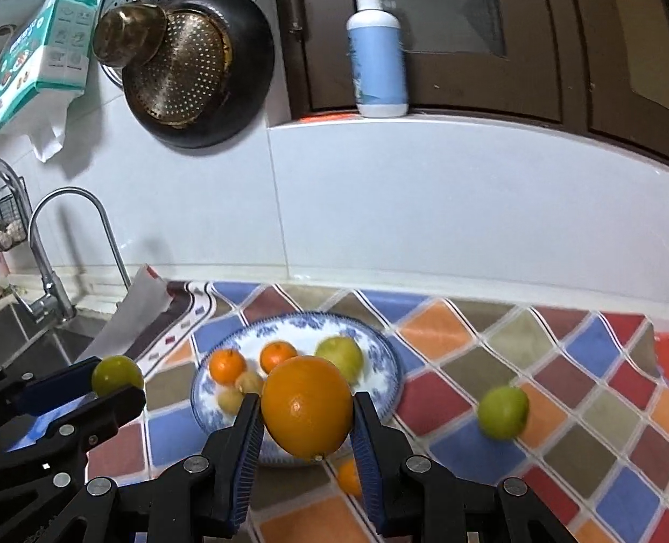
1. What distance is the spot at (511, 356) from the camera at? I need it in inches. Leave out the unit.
13.4
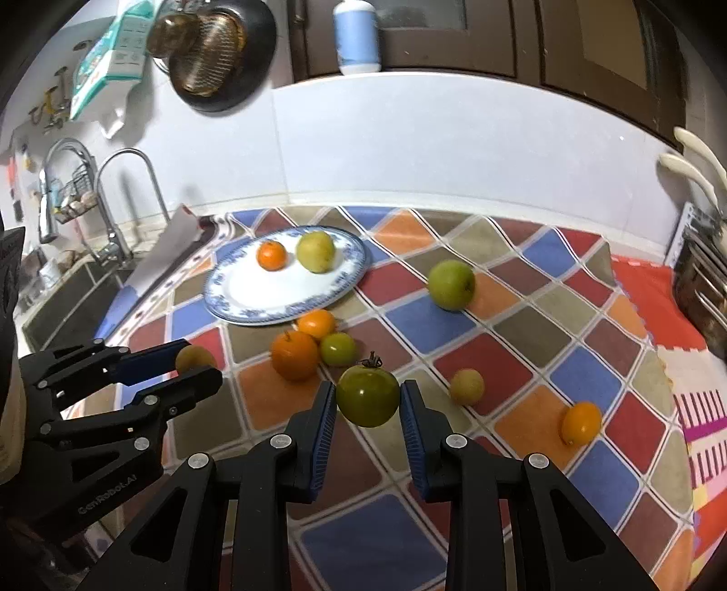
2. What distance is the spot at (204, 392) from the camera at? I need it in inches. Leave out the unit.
5.2
